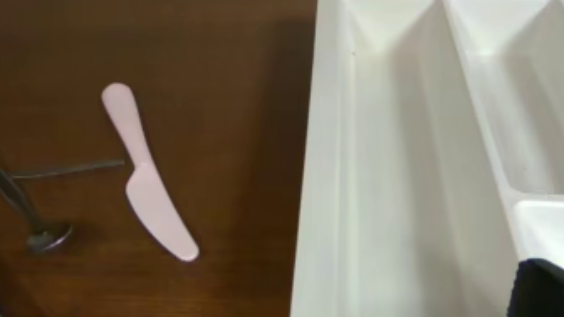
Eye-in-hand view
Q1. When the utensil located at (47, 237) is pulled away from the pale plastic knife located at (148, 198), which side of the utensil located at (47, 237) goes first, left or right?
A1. Left.

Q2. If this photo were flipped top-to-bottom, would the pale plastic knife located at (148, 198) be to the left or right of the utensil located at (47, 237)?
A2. Right.

